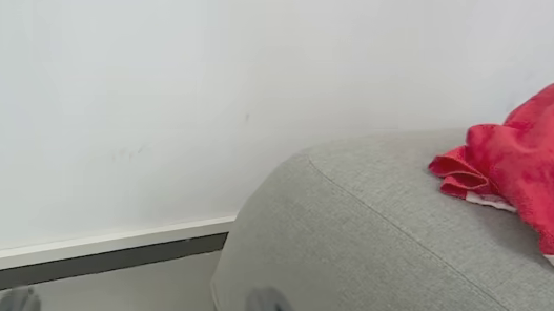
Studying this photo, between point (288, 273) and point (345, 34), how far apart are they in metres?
0.457

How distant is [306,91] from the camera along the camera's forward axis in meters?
0.890

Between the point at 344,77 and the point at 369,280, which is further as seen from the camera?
the point at 344,77

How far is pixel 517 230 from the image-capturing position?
49.6 cm

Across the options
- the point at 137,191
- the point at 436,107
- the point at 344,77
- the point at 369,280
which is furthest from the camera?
the point at 436,107

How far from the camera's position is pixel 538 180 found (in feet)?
1.601

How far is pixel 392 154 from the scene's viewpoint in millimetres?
589

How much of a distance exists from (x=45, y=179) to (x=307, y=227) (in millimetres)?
350

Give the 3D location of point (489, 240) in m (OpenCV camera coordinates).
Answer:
(0.174, 0.074, 0.485)

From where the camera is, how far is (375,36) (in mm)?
924

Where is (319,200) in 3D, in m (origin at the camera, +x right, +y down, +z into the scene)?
(0.041, 0.046, 0.545)

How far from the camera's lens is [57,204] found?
672mm

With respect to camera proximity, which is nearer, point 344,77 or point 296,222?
point 296,222

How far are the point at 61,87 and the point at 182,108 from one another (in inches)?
7.36

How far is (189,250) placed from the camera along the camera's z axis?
2.920 feet

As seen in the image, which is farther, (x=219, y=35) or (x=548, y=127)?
(x=219, y=35)

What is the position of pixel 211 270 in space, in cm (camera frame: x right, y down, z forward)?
(-10.6, 19.7, 88.5)

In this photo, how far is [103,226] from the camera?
74.8 centimetres

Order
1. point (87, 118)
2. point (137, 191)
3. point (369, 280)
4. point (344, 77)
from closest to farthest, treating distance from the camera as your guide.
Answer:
point (369, 280) < point (87, 118) < point (137, 191) < point (344, 77)

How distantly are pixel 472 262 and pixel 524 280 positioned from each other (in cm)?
3.8

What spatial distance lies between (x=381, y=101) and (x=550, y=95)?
17.26 inches

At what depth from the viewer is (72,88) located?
2.006ft

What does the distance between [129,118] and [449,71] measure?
0.663m
